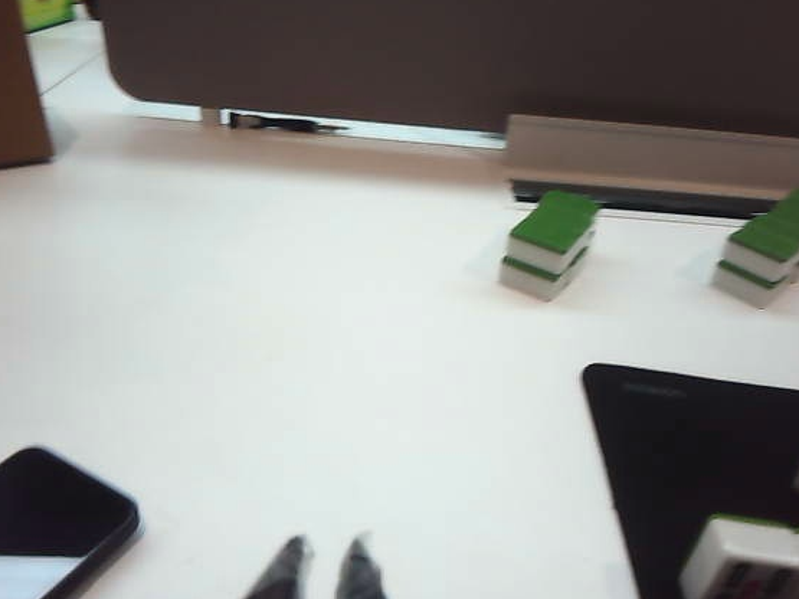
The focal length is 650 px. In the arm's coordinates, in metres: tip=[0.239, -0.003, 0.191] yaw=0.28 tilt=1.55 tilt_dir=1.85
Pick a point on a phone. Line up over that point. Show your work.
Phone: at (16, 526)
Spot straight below the gripper: below the picture
Offset right in the picture ≈ -0.139 m
Offset up in the picture ≈ 0.126 m
Picture right, in the arm's axes = (cos(yaw), sin(yaw)) = (cos(0.28), sin(0.28)) = (0.961, 0.276)
Picture up, in the arm's axes = (-sin(yaw), cos(yaw)) = (-0.276, 0.961)
Move = offset right × picture right + offset up × picture up = -0.139 × (0.961, 0.276) + 0.126 × (-0.276, 0.961) = (-0.168, 0.083) m
Target = tip + move = (0.239, -0.003) + (-0.168, 0.083) = (0.071, 0.080) m
Distance to move = √((-0.168)² + 0.083²) = 0.187 m
Lined up already (within 0.02 m)? 0.187 ≥ 0.02, so no
